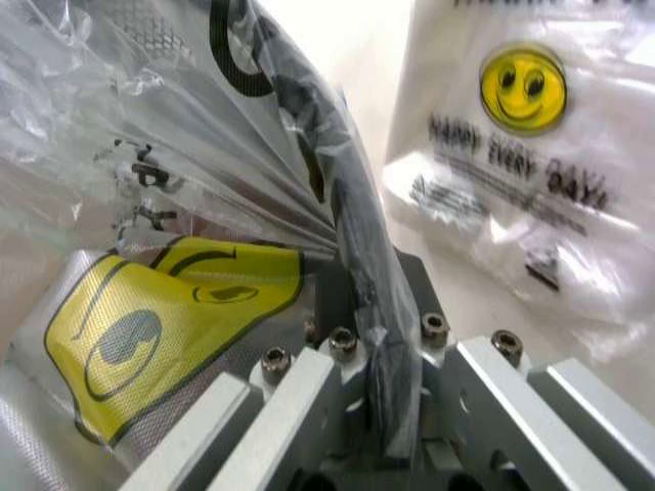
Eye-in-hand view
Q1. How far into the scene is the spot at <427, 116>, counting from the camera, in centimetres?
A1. 46.1 cm

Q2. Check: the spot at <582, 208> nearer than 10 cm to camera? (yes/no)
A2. no

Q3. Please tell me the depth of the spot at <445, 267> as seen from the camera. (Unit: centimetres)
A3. 49.5 cm

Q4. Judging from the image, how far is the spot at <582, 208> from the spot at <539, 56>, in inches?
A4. 4.9 in

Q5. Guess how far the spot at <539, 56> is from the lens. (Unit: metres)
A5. 0.341 m

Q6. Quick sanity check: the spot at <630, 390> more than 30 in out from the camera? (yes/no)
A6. no

